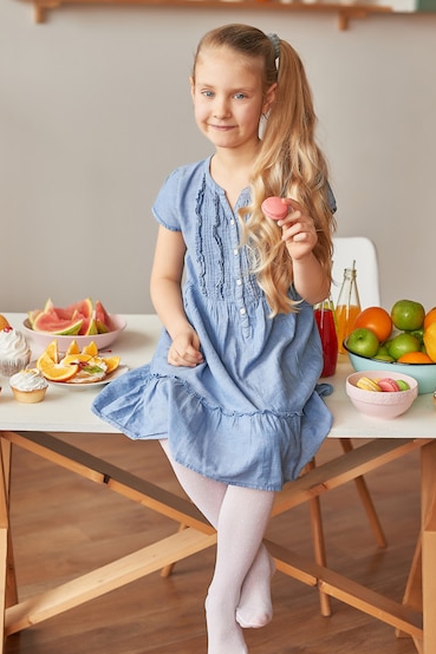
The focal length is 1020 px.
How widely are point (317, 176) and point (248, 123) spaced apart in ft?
0.63

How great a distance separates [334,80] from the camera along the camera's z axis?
4.93 meters

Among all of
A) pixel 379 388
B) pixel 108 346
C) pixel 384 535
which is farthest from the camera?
pixel 384 535

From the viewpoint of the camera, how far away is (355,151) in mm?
5052

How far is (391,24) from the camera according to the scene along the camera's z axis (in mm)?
4933

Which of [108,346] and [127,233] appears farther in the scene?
[127,233]

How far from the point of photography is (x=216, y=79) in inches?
84.0

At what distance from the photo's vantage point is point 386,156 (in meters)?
5.09

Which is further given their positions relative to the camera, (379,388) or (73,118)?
(73,118)

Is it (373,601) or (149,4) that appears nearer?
(373,601)

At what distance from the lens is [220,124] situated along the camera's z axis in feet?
7.09

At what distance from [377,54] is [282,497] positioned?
313 cm

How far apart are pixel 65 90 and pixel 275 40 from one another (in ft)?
8.64

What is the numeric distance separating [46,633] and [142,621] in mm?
271

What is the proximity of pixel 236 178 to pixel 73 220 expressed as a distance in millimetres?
2647

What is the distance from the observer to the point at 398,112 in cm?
504

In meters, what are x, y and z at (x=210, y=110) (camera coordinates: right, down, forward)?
(-0.02, -0.46, 2.16)

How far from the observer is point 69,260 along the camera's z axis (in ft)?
16.0

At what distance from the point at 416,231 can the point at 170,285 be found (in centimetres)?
305

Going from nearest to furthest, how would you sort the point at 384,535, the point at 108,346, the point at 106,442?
the point at 108,346, the point at 384,535, the point at 106,442

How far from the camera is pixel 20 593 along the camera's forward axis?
9.95ft

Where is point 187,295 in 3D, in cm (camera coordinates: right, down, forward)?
(-7, -7, 233)

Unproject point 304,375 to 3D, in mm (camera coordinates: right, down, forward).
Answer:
(191, 108, 2255)
